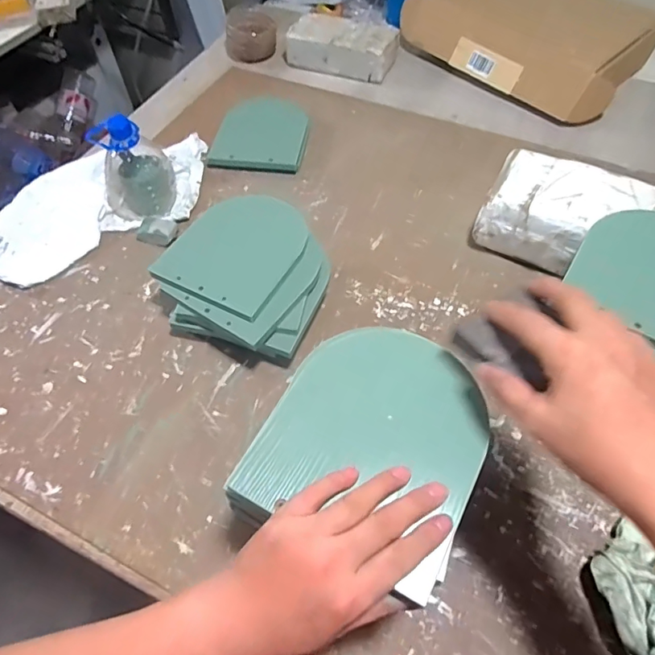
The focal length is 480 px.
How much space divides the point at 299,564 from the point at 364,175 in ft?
2.103

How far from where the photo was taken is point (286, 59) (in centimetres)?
100.3

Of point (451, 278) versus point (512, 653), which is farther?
point (451, 278)

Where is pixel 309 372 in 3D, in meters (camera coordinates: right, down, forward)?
(-0.014, 0.034, 0.374)

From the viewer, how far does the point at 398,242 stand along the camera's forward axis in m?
0.716

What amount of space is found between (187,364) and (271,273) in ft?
0.519

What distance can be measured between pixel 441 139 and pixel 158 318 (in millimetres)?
557

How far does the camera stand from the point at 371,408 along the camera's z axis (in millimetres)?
360

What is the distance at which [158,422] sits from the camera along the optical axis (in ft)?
1.834

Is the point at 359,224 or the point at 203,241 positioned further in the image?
the point at 359,224

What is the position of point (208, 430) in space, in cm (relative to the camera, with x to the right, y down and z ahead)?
(-13.5, 11.6, 55.0)

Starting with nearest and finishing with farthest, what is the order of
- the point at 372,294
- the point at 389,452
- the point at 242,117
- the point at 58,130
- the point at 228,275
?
the point at 389,452 < the point at 228,275 < the point at 372,294 < the point at 242,117 < the point at 58,130

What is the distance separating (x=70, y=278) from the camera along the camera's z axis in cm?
68.9

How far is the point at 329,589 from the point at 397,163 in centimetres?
68.3

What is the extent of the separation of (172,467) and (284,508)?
0.264 meters

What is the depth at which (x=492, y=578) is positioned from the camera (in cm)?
46.1

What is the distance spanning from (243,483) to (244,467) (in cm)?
1.0

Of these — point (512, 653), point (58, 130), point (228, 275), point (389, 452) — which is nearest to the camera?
point (389, 452)

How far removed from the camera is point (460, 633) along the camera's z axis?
43.6 centimetres

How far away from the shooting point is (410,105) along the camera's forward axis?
925 mm

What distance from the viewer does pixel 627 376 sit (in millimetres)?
267

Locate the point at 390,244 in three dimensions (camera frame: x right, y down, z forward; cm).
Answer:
(9.3, -12.3, 71.3)

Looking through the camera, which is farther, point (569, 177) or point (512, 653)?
point (569, 177)
